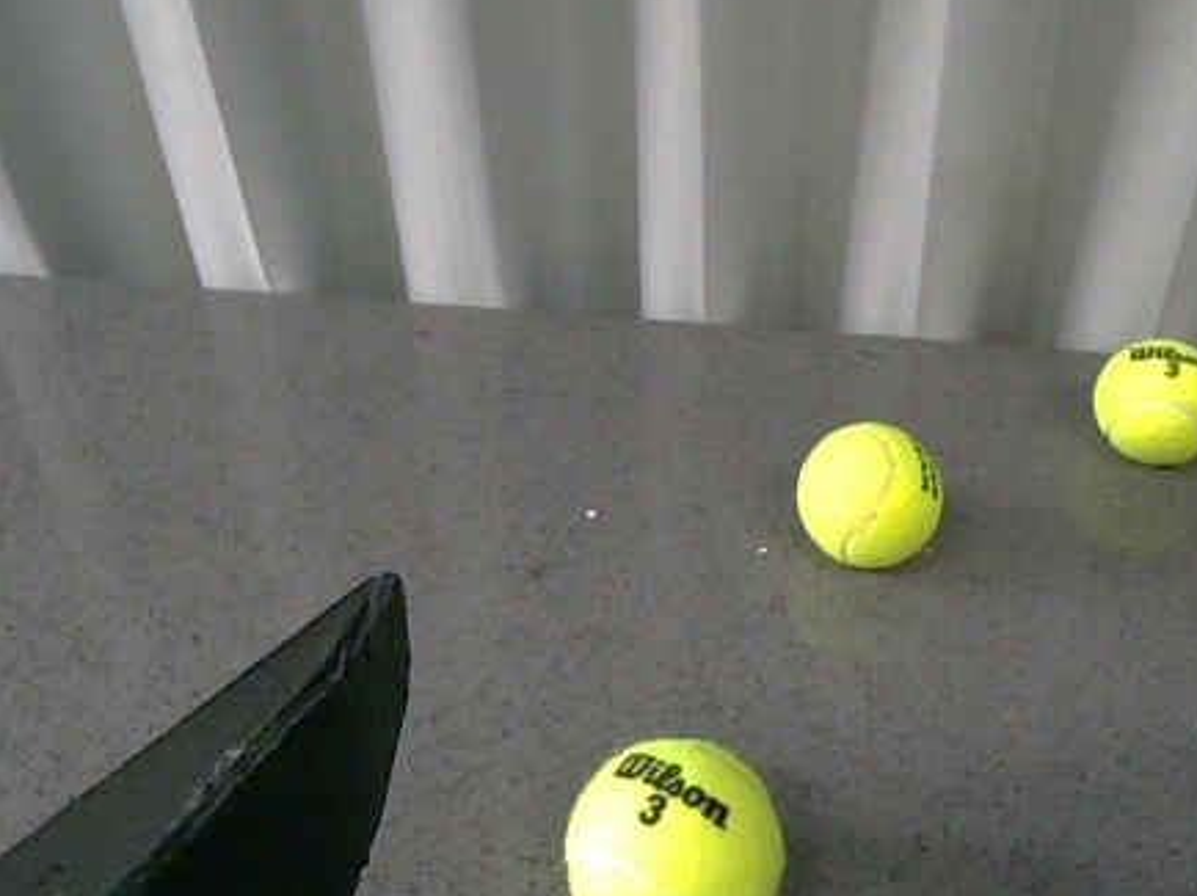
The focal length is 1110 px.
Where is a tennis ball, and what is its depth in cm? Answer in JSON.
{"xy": [674, 831], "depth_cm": 32.8}
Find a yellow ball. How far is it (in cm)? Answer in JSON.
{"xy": [1159, 390], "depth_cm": 58.1}
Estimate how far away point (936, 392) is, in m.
0.665
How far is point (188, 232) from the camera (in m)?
0.720
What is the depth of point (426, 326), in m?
0.705
